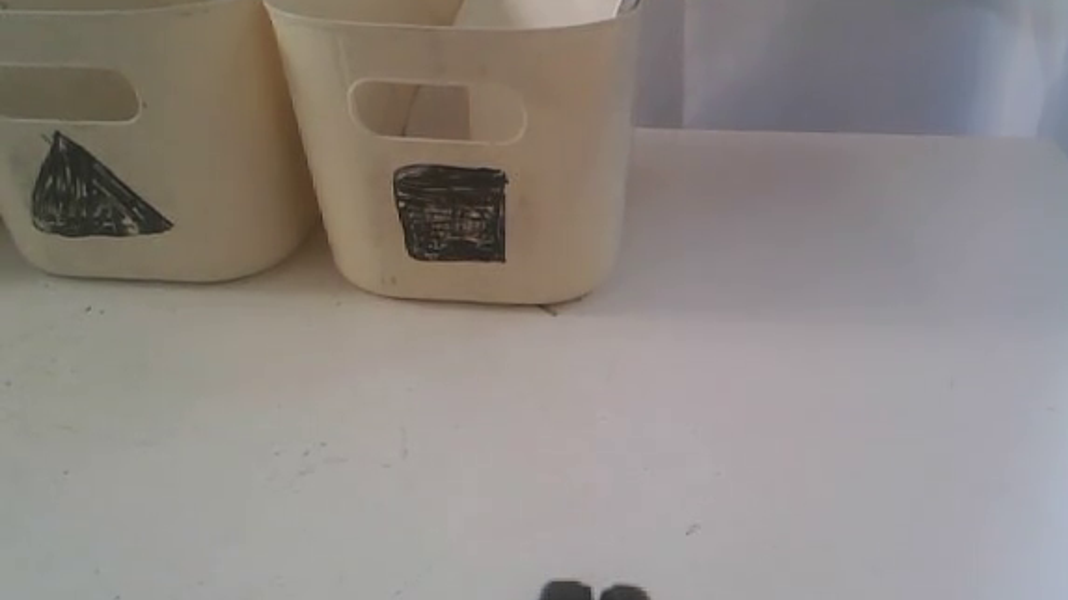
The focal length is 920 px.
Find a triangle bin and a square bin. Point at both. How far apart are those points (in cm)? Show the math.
Triangle bin: at (131, 159), depth ≈ 45.4 cm
Square bin: at (457, 159), depth ≈ 42.9 cm
Offset across the image ≈ 16.3 cm
Depth offset = 45.4 − 42.9 = 2.5 cm
Total distance = √(offset across the image² + depth offset²) = √(16.3² + 2.5²) = 16.5 cm
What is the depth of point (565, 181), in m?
0.44
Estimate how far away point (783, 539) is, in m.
0.34
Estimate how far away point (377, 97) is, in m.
0.44
